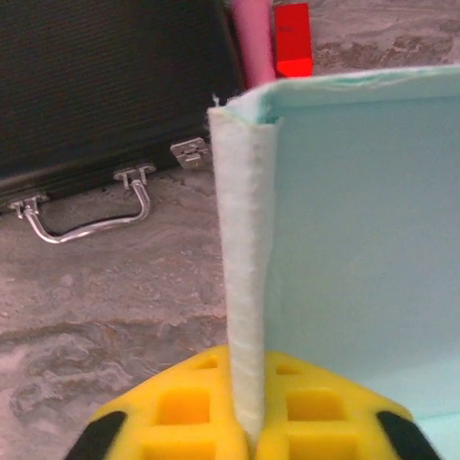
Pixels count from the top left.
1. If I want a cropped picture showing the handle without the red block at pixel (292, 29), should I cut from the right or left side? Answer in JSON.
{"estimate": "right"}
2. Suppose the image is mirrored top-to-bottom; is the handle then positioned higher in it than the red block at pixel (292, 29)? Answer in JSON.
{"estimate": "yes"}
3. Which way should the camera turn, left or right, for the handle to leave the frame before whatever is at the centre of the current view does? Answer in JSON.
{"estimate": "right"}
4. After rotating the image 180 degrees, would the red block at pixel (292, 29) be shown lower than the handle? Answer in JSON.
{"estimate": "yes"}
